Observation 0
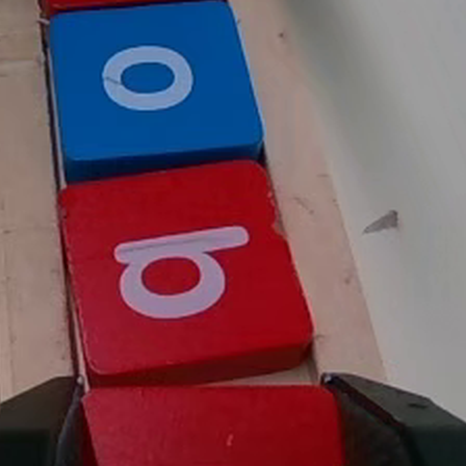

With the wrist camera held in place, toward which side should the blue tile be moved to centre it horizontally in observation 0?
right

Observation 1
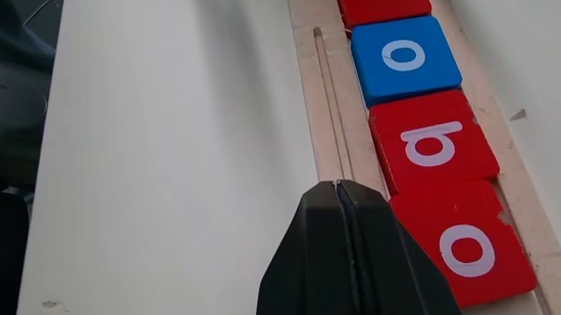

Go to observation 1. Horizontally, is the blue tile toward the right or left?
right

